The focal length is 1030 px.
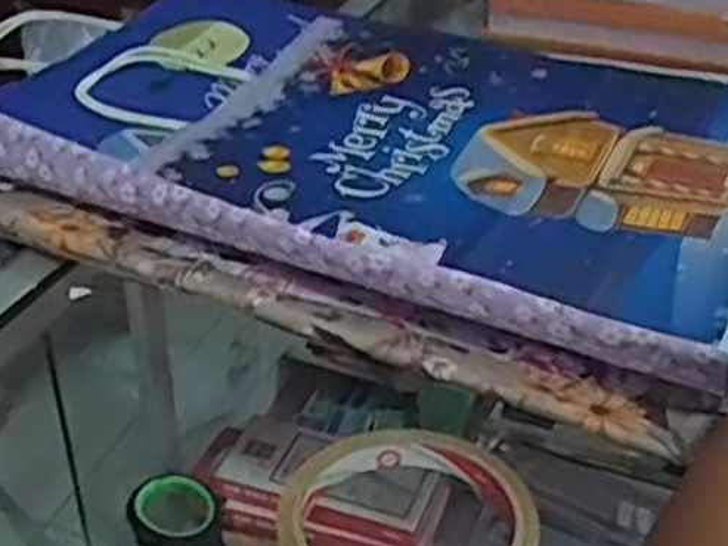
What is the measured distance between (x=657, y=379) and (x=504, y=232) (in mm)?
124

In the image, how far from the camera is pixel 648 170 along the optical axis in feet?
1.819

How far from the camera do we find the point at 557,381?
1.384 feet

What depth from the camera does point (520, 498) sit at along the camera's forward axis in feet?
1.212

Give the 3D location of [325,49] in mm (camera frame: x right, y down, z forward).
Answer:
(-25, -146, 671)

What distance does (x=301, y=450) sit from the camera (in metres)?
0.630

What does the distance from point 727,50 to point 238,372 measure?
1.367ft

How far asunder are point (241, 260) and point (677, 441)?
214 millimetres

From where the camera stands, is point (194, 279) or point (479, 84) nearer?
point (194, 279)

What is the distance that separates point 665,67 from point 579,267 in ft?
0.857

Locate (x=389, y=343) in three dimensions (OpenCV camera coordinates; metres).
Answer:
(0.011, 0.030, 0.436)

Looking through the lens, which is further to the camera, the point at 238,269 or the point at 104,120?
the point at 104,120

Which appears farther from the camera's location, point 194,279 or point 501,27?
point 501,27

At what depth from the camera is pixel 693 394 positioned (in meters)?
0.406

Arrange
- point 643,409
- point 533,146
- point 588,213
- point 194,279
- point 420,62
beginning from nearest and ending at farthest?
point 643,409
point 194,279
point 588,213
point 533,146
point 420,62

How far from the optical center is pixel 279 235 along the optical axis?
445 mm

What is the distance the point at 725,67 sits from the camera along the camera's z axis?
0.666 metres

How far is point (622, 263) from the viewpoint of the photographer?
0.480 m

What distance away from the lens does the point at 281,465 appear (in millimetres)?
628

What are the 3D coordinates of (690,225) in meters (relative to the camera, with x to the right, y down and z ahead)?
(0.161, -0.024, 0.510)

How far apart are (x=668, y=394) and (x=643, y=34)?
0.342 meters

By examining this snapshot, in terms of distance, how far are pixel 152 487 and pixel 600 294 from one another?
0.213 m

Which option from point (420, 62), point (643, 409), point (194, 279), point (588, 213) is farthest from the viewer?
point (420, 62)
